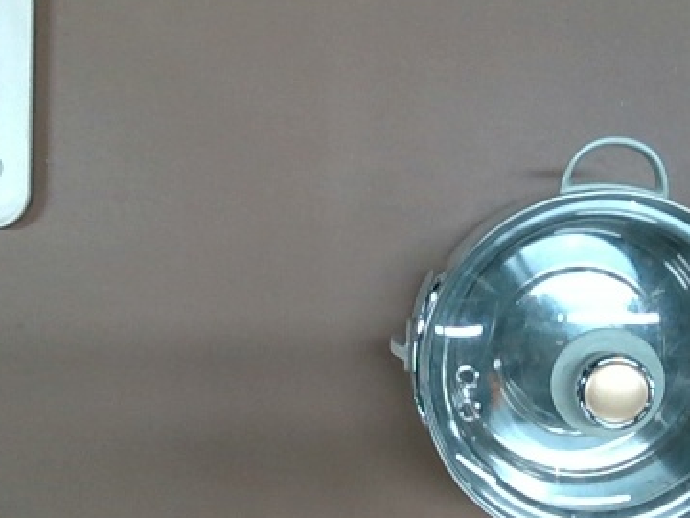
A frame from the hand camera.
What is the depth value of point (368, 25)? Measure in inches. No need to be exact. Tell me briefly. Around 24 inches.
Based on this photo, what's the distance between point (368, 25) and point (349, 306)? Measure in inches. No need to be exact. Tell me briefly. Straight line: 9 inches.
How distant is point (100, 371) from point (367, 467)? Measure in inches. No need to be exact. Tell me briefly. Estimated: 10 inches.
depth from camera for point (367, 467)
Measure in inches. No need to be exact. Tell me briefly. Its depth is about 25 inches.
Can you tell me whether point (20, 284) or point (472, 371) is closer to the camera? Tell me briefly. Point (472, 371) sits closer.
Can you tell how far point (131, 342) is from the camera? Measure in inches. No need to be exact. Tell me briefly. It's roughly 26 inches from the lens.
